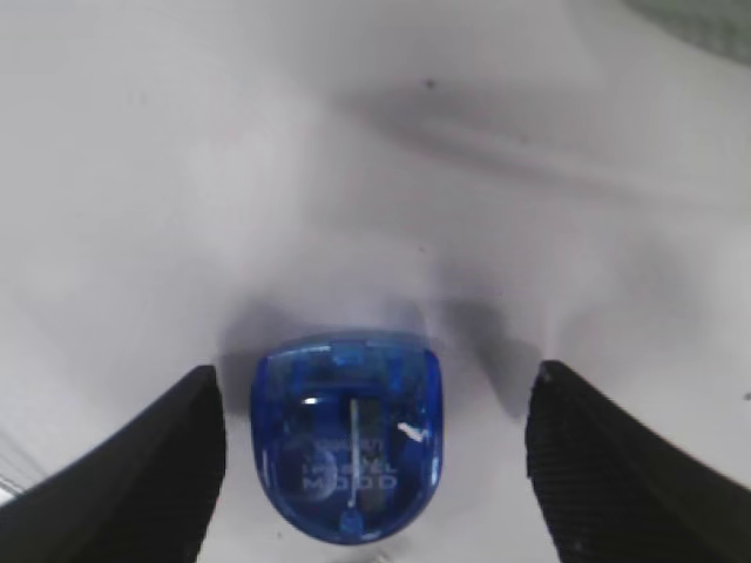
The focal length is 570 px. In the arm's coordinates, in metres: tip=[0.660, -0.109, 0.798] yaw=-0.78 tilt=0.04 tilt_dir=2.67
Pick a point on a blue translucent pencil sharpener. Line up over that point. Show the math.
Blue translucent pencil sharpener: pixel (347, 405)
Where the gripper would land: (372, 380)
Error right in the picture ≈ -0.004 m
Error up in the picture ≈ 0.006 m, ignoring height (the point only appears below the landing spot because of the viewpoint)
Picture right, in the arm's axes = (cos(yaw), sin(yaw)) = (cos(-0.78), sin(-0.78)) = (0.711, -0.703)
Picture up, in the arm's axes = (-sin(yaw), cos(yaw)) = (0.703, 0.711)
Move = error right * picture right + error up * picture up = -0.004 * (0.711, -0.703) + 0.006 * (0.703, 0.711) = (0.001, 0.007) m
New position = tip + move = (0.660, -0.109) + (0.001, 0.007) = (0.661, -0.102) m
Length of the move = sqrt(0.001^2 + 0.007^2) = 0.007 m
Lined up already (within 0.02 m)? 0.007 < 0.02, so yes
